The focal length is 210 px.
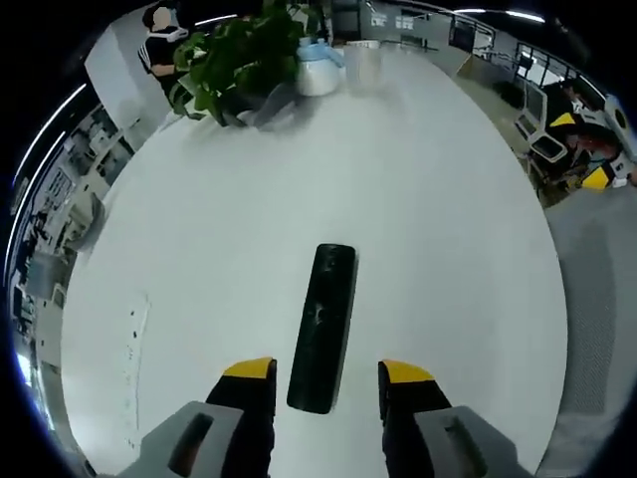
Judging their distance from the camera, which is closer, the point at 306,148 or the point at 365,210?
the point at 365,210

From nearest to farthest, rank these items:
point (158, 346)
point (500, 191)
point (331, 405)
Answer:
point (331, 405) → point (158, 346) → point (500, 191)

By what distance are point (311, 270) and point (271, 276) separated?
1.64 inches

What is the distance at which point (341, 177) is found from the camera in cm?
25.7

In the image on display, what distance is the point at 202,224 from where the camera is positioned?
0.818 feet

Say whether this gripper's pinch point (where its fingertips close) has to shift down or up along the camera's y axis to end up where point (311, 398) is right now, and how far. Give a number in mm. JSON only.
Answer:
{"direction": "down", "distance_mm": 69}

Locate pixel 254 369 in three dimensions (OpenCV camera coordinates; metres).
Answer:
(-0.036, 0.054, 0.085)

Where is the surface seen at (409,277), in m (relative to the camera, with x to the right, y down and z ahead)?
(0.079, 0.021, 0.195)

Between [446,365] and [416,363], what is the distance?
0.104 feet

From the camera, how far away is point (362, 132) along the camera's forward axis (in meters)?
0.299

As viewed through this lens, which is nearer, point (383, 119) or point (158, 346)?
point (158, 346)

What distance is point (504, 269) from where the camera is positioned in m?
0.184

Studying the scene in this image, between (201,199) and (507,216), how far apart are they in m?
0.450

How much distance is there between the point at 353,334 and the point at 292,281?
0.078 m

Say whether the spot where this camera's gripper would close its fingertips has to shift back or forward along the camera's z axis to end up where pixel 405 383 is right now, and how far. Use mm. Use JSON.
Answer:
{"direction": "back", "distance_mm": 47}

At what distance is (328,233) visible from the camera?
224 mm

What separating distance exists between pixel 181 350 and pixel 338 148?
340 mm

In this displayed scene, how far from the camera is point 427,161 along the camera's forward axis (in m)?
0.261

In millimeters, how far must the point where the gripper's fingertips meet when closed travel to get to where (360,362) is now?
67

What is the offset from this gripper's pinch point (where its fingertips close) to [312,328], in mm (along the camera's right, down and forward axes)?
(-12, 12, 49)

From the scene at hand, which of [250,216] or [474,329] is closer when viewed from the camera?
[474,329]

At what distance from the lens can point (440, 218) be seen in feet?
0.720

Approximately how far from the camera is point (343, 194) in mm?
245

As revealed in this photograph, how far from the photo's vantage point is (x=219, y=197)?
0.877 feet

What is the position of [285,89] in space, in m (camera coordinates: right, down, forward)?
(-0.075, -0.287, 0.272)

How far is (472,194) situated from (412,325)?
198mm

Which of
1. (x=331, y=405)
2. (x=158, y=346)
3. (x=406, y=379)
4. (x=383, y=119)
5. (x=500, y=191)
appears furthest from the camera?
(x=383, y=119)
